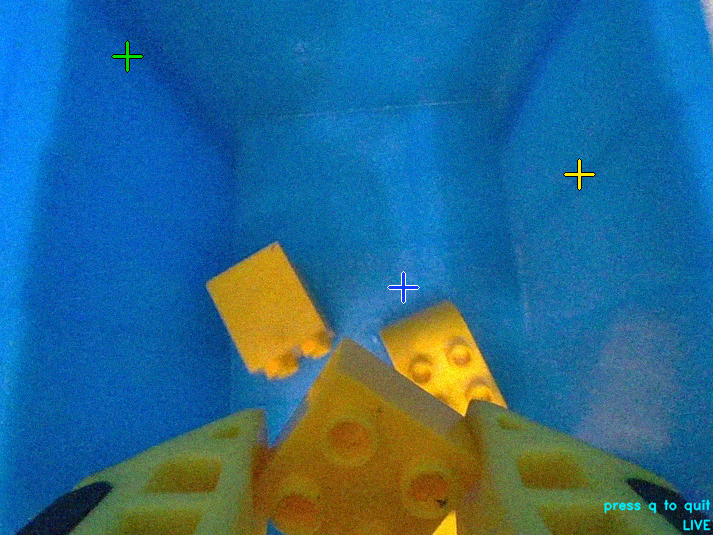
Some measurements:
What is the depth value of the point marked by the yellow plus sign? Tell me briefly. About 5.0 in from the camera.
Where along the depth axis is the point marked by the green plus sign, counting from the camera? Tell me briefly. It's roughly 5.1 in from the lens.
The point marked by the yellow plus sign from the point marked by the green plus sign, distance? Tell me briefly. Estimated: 5.4 in.
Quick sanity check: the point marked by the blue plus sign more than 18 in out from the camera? No.
